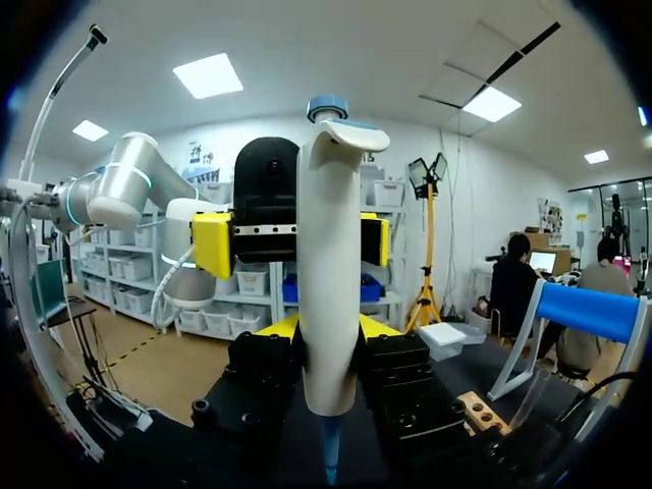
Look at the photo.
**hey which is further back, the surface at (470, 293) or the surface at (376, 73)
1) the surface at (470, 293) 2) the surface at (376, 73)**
1) the surface at (470, 293)

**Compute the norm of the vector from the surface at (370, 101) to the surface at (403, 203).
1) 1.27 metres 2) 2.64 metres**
1) 1.27 metres

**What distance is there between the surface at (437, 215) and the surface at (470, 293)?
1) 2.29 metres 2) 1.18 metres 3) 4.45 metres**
2) 1.18 metres

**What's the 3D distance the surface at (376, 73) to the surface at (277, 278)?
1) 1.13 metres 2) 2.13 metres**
2) 2.13 metres

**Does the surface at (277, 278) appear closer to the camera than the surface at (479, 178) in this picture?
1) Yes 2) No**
1) Yes

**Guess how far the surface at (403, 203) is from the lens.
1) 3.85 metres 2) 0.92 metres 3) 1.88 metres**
3) 1.88 metres

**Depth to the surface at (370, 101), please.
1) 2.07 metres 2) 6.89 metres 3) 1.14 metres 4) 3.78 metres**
1) 2.07 metres

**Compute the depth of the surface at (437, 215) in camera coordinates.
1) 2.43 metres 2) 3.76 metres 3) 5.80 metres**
1) 2.43 metres

